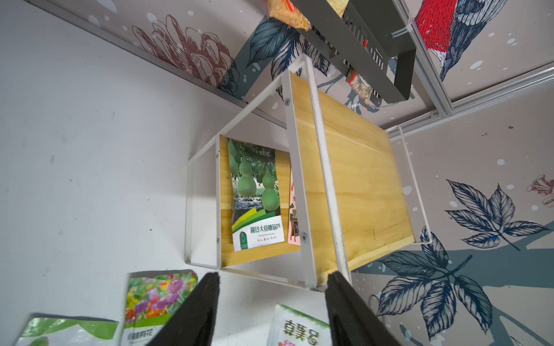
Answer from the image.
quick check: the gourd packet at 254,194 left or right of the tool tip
left
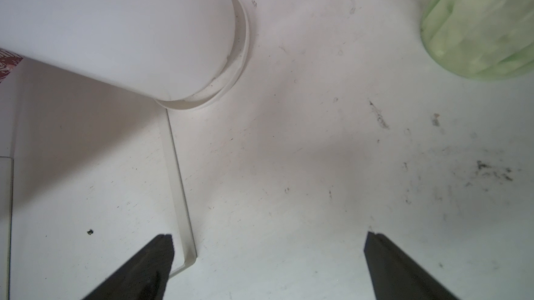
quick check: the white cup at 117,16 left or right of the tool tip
left
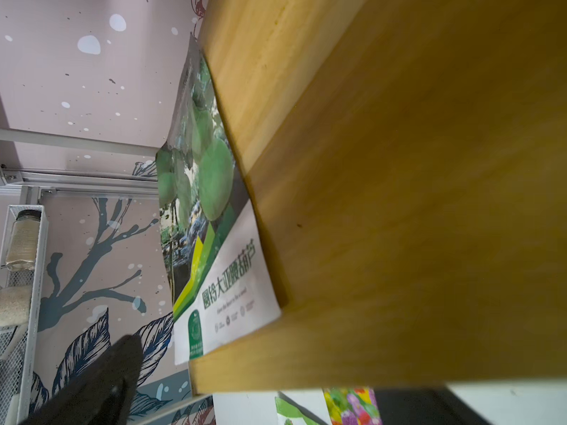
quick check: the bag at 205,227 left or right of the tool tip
left
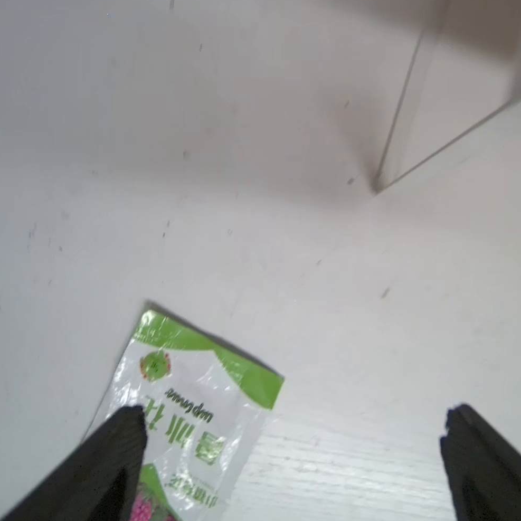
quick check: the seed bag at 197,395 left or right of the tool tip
left
